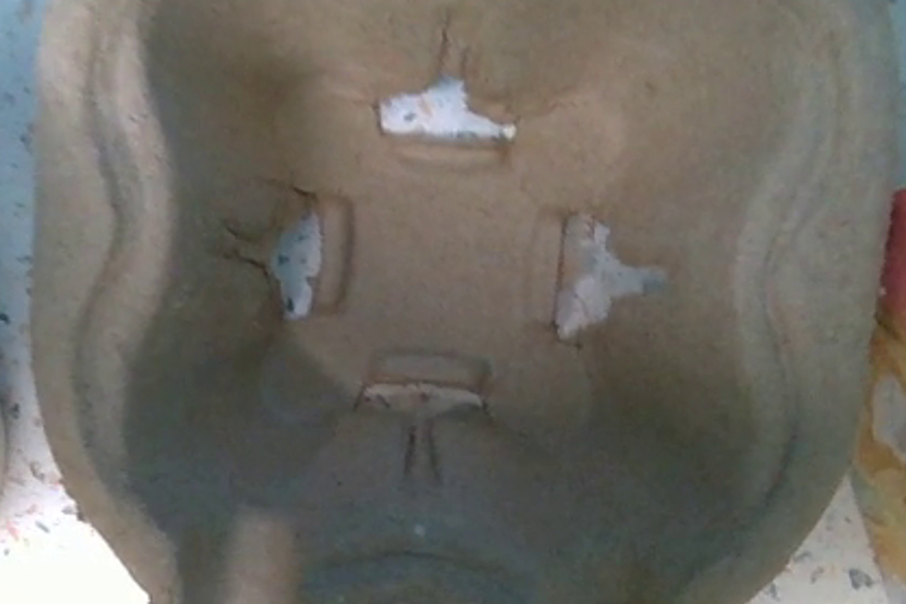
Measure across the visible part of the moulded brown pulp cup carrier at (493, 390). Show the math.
Real size ≈ 10.4 cm
Opposite edges: (38, 390), (861, 390)
Size in the image = 861 - 38 = 823 px
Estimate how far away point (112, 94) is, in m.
0.107
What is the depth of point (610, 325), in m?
0.139
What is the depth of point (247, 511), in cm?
11.4
